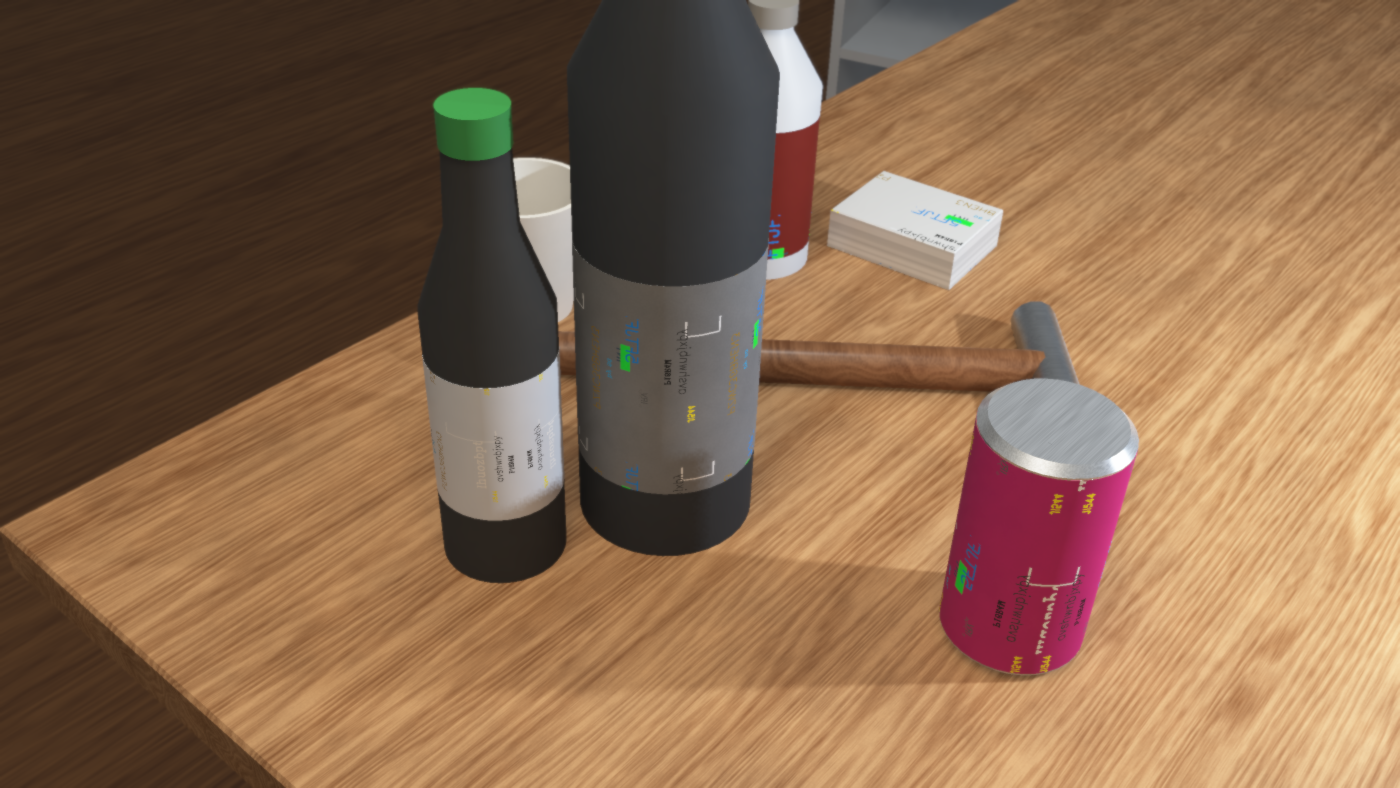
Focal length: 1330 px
1. Is the box @ [914, 229] nearer the camera than the bottle @ [491, 356] is? (yes/no)
no
2. Is the can @ [1035, 523] nearer the camera than the spot at [850, 28] is? (yes/no)
yes
3. Is the spot at [771, 561] nearer the camera than the spot at [695, 111] is? (yes/no)
no
4. Is the spot at [1019, 511] nearer the camera than the spot at [112, 311] is? (yes/no)
yes
